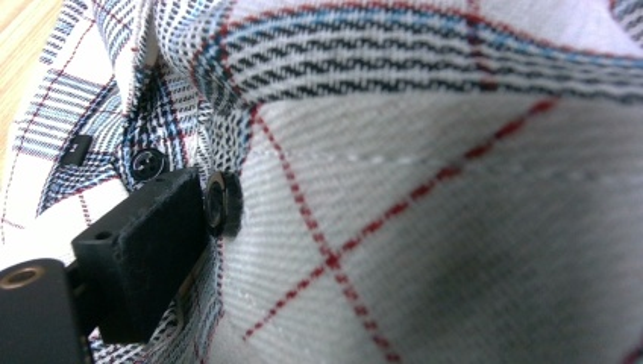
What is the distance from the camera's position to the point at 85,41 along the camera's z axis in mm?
136

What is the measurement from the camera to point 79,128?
0.135 metres

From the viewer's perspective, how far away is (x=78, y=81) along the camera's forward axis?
0.442 feet

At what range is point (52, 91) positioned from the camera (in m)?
0.134

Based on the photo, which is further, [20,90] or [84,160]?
[20,90]

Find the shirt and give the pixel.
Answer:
(425, 188)

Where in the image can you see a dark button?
[146, 161]

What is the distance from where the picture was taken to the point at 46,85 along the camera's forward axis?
0.134 meters

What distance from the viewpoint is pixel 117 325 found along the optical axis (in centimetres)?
6.7

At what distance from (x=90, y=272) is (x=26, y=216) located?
0.321 ft

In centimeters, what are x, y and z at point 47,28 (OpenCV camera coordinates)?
(-13.1, -7.3, 15.6)

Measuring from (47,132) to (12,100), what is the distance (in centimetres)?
4.0

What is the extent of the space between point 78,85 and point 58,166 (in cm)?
3.4

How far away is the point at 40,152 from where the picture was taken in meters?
0.133

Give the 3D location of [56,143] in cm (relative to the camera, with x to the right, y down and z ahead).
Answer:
(-10.8, -1.6, 13.3)

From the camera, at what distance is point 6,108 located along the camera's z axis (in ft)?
0.494

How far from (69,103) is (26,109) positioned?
0.054ft
